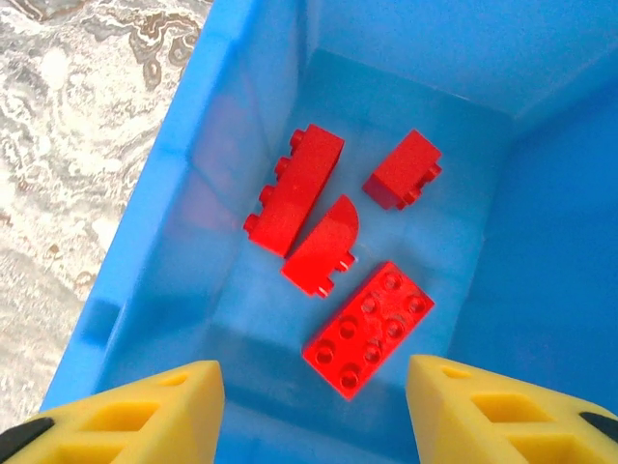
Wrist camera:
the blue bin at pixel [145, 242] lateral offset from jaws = left: 4.4 centimeters
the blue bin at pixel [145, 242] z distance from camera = 9.8 centimeters
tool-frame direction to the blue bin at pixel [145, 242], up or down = up
